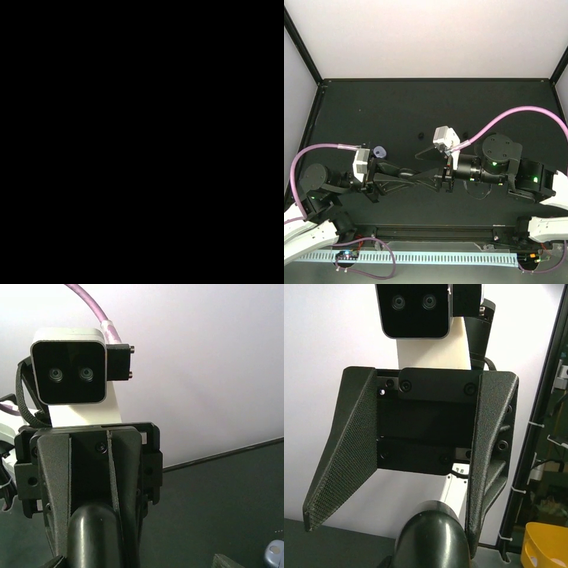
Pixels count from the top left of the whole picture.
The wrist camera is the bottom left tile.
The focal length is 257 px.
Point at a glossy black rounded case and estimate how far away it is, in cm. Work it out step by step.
Location: (93, 532)
Edges: (67, 535), (121, 535)
Size in pixels = 121 − 67 = 54 px
Physical size ≈ 2.5 cm
Distance from the camera = focal length × physical size ÷ size in pixels = 257 × 2.5 ÷ 54 = 11.9 cm
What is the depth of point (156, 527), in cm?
58.3
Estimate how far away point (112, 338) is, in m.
0.174
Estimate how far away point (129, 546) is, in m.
0.126
